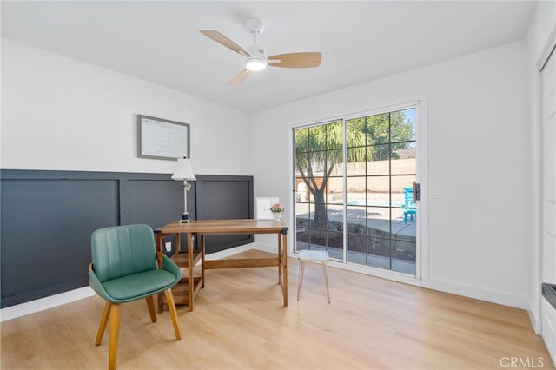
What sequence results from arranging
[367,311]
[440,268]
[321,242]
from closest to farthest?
[367,311], [440,268], [321,242]

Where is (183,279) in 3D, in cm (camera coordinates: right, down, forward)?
(-107, 107, 282)

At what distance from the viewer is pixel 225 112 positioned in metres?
4.23

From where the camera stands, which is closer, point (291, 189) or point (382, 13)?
point (382, 13)

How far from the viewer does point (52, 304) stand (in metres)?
2.47

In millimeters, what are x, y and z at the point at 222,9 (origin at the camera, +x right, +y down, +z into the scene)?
(-423, -1350, 1902)

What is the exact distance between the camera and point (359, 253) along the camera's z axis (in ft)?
11.4

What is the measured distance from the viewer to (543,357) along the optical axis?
1.70 metres

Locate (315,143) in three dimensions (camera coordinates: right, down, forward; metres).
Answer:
(0.60, -0.65, 3.92)

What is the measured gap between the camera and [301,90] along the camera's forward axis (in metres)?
3.58

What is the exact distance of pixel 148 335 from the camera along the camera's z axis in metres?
2.01

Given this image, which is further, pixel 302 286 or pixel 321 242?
pixel 321 242

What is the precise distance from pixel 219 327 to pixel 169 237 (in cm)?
167

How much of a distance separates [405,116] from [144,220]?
3526 millimetres

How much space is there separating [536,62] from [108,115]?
13.5 feet

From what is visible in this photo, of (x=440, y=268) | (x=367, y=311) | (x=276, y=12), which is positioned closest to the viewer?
(x=276, y=12)

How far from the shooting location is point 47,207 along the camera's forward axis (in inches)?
96.3

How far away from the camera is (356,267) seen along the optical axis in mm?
3424

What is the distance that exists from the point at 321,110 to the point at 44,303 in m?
3.95

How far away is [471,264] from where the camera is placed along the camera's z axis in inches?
103

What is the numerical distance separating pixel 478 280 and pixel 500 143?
140cm

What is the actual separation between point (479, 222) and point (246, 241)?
3.34 meters
